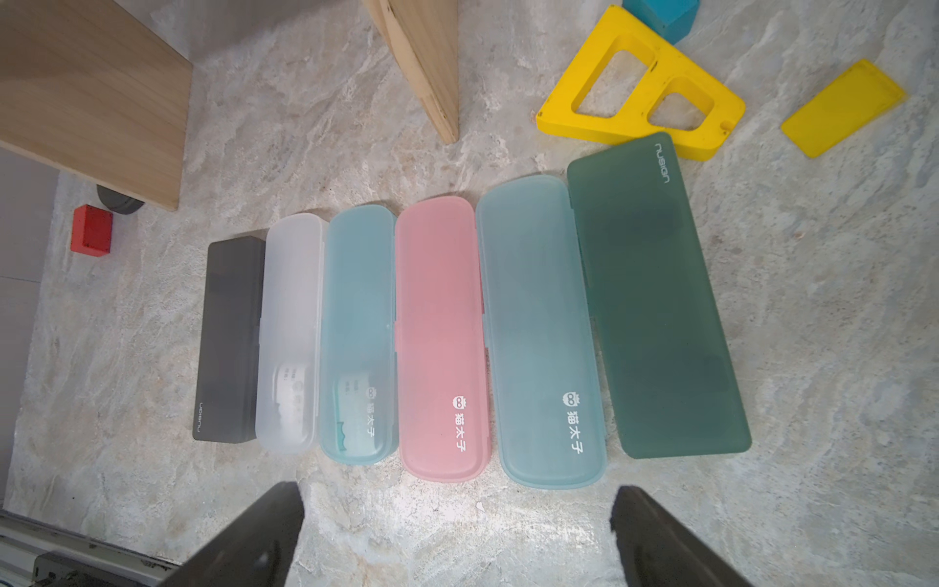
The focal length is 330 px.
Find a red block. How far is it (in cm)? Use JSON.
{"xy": [92, 236], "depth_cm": 45.7}
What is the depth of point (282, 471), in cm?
33.3
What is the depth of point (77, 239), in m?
0.452
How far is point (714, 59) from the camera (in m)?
0.242
